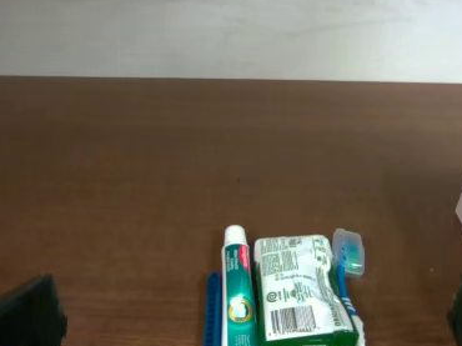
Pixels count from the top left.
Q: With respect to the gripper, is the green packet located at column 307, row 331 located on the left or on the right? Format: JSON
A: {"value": "right"}
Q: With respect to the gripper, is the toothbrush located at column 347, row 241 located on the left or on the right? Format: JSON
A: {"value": "right"}
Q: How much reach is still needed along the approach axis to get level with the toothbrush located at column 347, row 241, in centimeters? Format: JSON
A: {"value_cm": 18.6}
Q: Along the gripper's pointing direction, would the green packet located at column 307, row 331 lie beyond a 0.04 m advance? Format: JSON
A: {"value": true}
